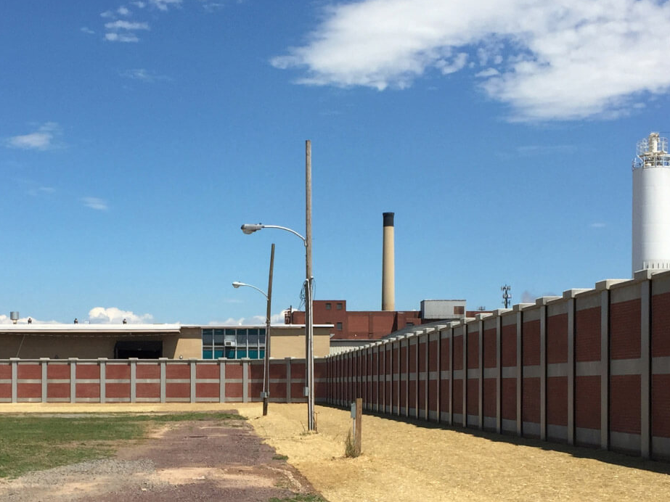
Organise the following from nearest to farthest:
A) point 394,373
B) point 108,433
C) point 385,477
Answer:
point 385,477
point 108,433
point 394,373

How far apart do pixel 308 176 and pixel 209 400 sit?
153 ft

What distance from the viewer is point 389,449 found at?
93.8 ft

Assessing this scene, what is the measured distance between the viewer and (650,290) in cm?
2544

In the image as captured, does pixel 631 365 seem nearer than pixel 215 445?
Yes

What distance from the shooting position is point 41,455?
26.9 m

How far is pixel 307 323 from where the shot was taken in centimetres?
3604

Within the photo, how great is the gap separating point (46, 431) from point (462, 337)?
1757 centimetres

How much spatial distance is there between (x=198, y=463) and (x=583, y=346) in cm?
1176

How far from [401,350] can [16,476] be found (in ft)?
120

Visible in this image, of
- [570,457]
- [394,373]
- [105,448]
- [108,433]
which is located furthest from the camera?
[394,373]

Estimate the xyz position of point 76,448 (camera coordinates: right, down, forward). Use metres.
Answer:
(-7.76, 5.95, 29.74)

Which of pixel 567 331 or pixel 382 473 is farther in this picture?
pixel 567 331

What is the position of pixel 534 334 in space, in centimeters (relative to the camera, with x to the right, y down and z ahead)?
(652, 274, 3398)

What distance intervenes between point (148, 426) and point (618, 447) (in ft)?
74.2

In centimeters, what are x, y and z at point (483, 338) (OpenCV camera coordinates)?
(565, 337, 3954)

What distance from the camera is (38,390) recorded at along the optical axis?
7777 cm

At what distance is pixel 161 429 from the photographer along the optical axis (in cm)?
4099

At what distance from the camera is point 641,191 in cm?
6862

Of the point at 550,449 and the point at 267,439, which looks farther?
the point at 267,439

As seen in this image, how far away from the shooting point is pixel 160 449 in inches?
1175

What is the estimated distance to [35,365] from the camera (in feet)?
255

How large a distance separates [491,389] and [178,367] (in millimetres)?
44663
